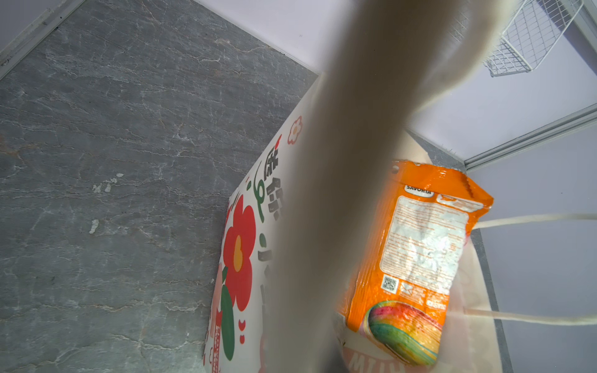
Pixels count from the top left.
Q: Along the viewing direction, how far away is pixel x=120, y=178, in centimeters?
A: 29.4 centimeters
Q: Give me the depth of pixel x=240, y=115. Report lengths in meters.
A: 0.419 meters
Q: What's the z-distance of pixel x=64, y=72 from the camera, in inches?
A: 12.1 inches
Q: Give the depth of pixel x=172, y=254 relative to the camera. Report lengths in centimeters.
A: 29.3 centimeters
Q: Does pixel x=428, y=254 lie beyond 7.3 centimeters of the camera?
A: yes
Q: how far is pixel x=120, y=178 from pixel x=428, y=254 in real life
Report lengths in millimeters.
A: 381 millimeters
